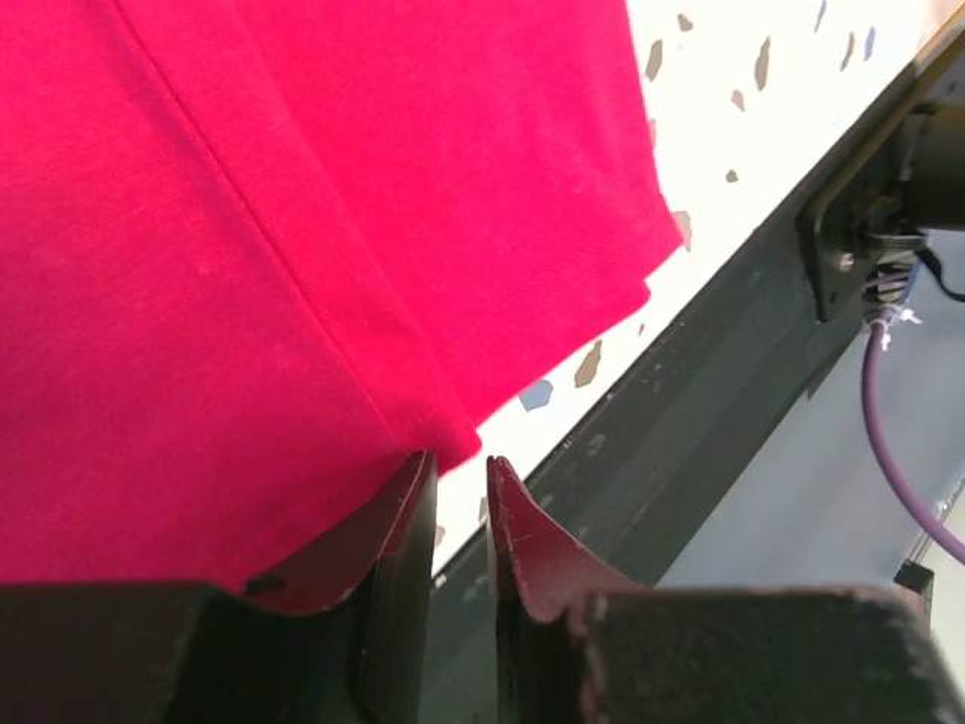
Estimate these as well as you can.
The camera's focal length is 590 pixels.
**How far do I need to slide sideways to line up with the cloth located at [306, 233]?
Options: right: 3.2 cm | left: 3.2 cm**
left: 3.2 cm

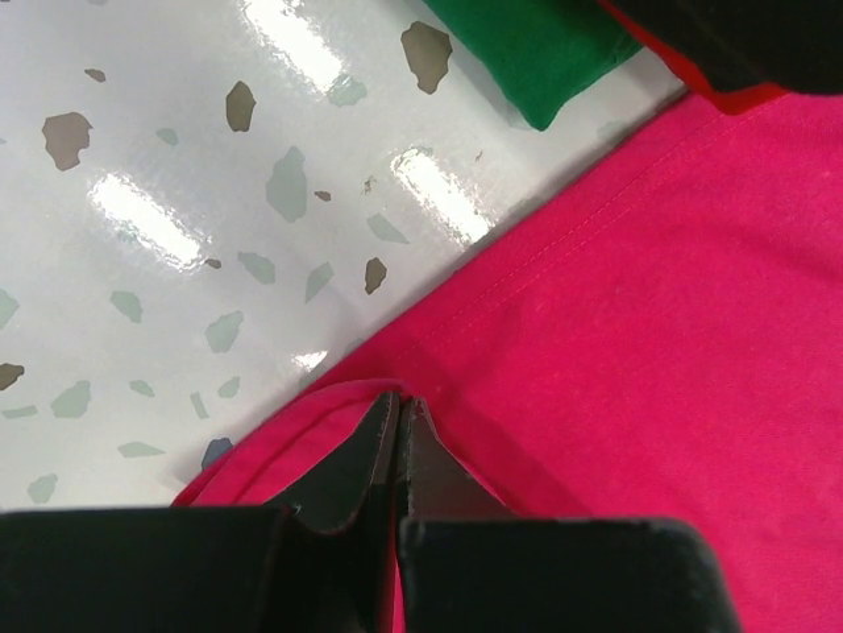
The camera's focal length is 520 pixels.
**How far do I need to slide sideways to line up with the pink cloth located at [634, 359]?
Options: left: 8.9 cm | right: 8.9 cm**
right: 8.9 cm

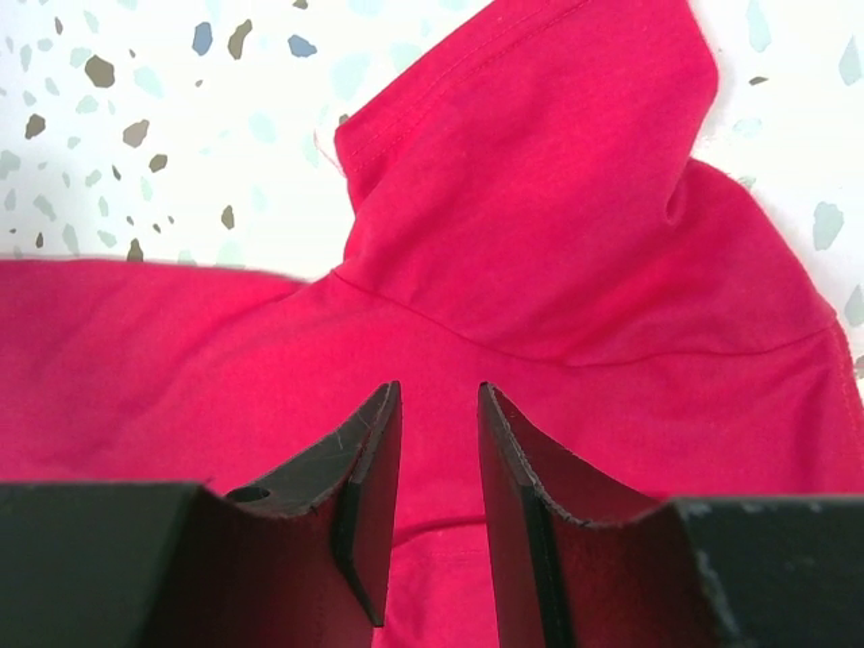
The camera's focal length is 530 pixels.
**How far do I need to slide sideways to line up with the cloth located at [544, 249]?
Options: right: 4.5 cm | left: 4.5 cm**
right: 4.5 cm

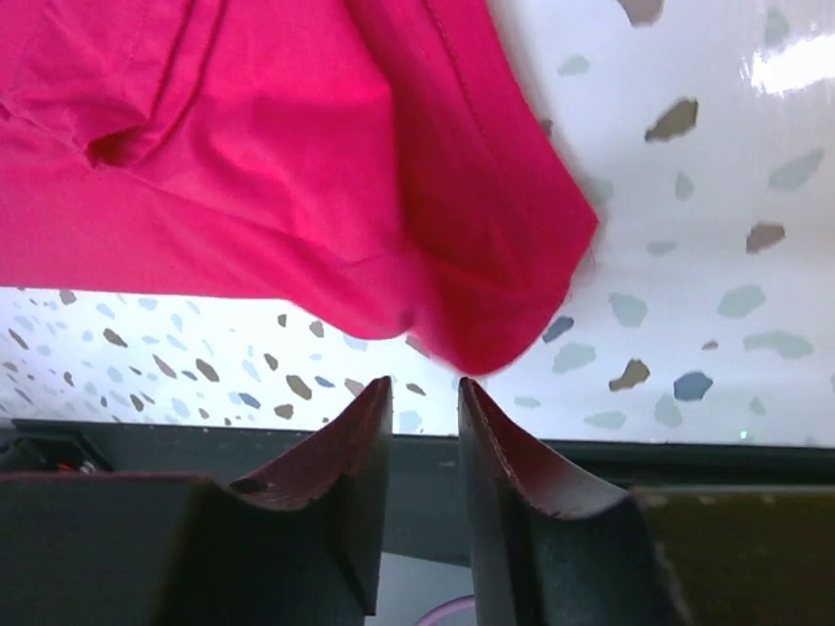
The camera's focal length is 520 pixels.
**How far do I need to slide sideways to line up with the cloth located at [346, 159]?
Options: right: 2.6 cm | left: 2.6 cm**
left: 2.6 cm

